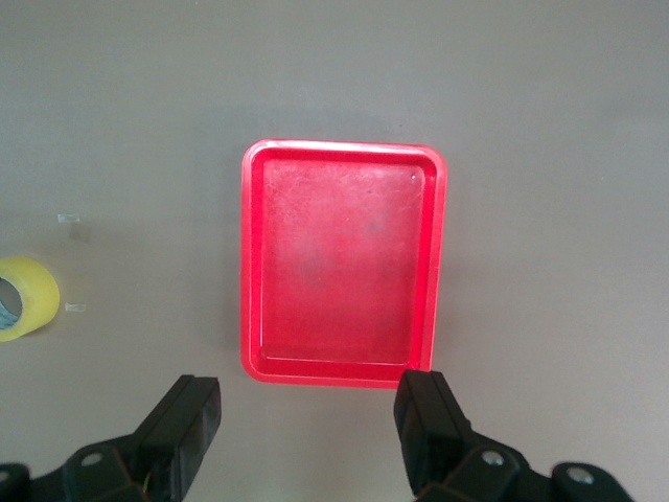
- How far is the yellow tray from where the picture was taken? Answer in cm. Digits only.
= not in the image
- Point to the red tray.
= (251, 263)
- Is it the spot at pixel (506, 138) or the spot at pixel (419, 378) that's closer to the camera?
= spot at pixel (419, 378)
